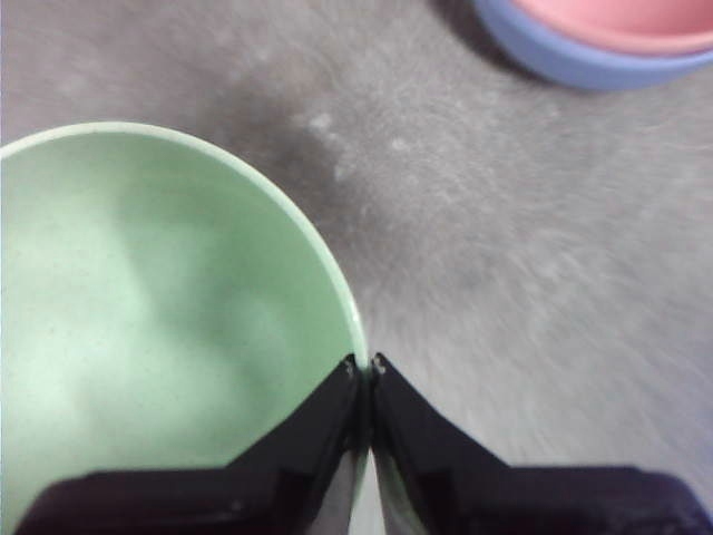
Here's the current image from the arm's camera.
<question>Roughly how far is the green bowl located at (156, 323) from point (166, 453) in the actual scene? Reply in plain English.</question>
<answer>Best guess: 0.042 m.</answer>
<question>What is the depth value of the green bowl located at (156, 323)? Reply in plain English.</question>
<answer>Depth: 0.170 m.</answer>
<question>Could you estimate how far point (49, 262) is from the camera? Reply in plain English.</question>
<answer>Maybe 0.155 m.</answer>
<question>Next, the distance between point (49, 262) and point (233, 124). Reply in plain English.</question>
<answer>Around 0.160 m.</answer>
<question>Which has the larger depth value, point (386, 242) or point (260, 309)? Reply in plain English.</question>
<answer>Point (386, 242), by depth.</answer>
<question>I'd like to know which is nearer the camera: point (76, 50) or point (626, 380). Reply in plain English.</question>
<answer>Should be point (626, 380).</answer>
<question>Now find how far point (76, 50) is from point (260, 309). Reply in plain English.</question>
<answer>That's roughly 0.248 m.</answer>
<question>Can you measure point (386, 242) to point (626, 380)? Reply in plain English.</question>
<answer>My estimate is 0.138 m.</answer>
